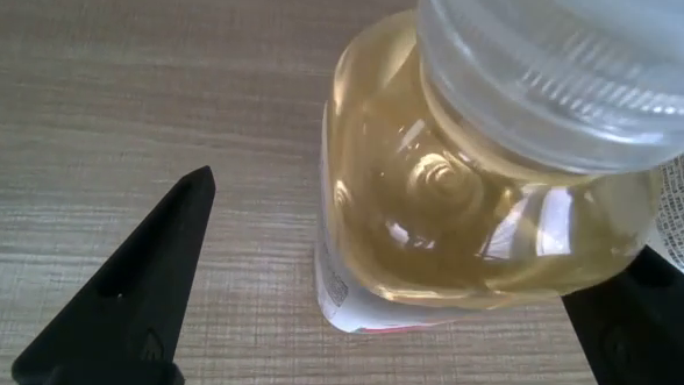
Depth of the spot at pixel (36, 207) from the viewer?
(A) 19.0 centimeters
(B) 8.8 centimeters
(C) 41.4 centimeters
A
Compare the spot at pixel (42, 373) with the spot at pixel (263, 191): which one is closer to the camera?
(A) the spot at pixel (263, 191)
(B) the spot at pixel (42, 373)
B
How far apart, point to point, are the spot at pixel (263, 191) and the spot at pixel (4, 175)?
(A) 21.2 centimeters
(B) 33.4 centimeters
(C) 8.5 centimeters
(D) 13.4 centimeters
D
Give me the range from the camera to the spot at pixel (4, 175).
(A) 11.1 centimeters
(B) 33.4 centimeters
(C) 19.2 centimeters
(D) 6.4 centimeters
C
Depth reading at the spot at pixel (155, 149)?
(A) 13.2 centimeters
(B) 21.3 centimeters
B
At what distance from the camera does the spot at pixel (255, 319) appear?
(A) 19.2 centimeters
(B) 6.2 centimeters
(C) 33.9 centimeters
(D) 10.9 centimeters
A
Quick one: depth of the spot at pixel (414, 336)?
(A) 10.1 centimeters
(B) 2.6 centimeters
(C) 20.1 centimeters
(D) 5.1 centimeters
C
